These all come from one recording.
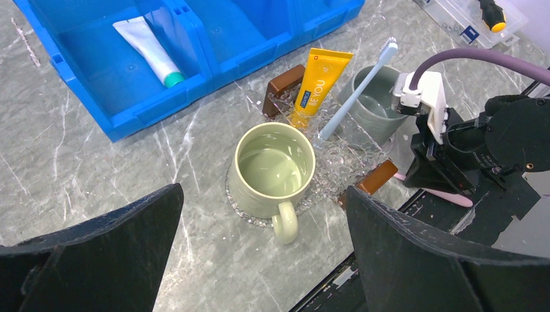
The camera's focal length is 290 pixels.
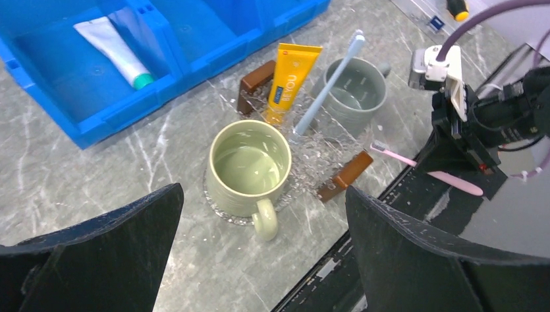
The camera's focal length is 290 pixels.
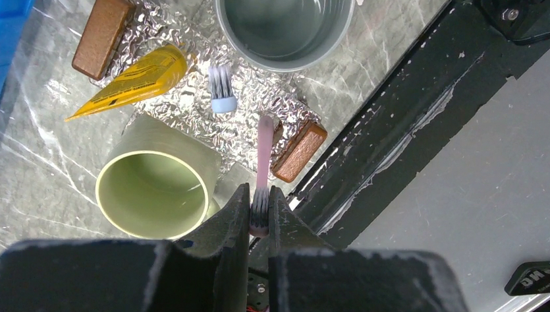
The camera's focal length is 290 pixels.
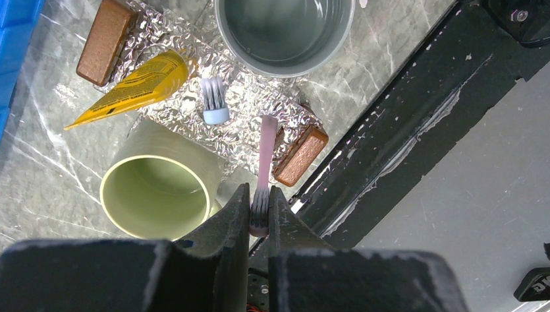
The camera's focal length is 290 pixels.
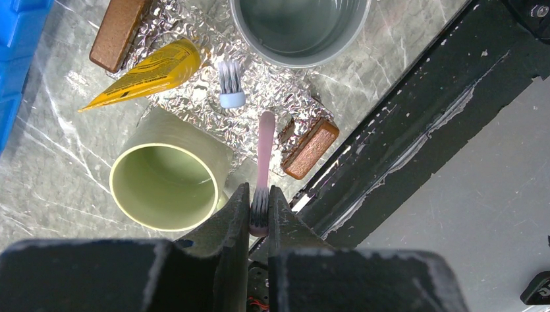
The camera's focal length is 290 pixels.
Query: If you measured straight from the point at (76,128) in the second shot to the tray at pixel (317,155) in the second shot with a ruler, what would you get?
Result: roughly 30.3 cm
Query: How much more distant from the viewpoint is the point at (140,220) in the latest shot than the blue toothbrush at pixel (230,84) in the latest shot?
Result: roughly 14.7 cm
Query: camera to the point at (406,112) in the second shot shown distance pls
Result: roughly 49.4 cm
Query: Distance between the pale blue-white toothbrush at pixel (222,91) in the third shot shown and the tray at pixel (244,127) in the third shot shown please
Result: roughly 13.7 cm
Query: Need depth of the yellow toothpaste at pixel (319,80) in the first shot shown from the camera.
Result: roughly 32.3 cm
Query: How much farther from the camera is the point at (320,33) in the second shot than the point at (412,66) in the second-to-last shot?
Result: 23.2 cm
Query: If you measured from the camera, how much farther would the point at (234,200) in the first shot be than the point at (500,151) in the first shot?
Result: roughly 14.2 cm
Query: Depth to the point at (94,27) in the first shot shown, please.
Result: roughly 45.1 cm
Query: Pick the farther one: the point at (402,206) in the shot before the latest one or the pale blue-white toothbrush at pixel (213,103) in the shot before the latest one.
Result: the point at (402,206) in the shot before the latest one
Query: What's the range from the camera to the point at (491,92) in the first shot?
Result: roughly 53.0 cm
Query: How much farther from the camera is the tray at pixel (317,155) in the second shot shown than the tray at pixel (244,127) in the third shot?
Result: 17.0 cm
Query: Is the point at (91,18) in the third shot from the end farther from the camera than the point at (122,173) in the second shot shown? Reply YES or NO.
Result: NO
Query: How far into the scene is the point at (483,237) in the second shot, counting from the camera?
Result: roughly 42.5 cm
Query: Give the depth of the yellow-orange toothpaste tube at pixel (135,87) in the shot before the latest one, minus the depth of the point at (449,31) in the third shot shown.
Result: -13.8 cm
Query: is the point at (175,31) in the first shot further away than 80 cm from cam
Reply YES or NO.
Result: NO
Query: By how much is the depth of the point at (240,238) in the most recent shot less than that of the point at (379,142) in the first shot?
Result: 33.2 cm
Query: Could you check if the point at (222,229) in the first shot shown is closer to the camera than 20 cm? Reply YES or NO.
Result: NO
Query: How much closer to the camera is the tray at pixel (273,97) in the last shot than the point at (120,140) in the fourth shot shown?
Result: 7.4 cm
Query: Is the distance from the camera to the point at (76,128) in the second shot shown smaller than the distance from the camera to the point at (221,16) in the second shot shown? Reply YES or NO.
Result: YES
